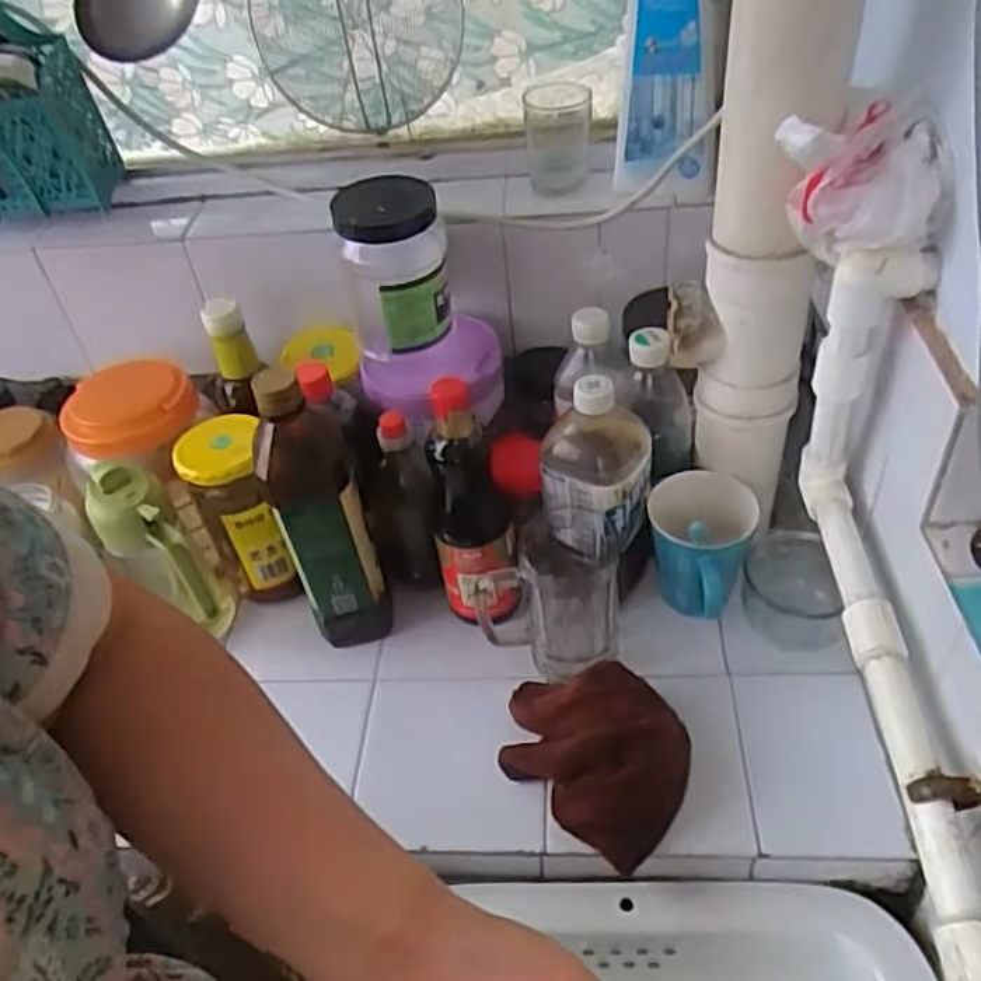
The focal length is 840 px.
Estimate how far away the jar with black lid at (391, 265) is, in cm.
71.7
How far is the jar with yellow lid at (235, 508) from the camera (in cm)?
76.3
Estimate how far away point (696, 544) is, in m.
0.668
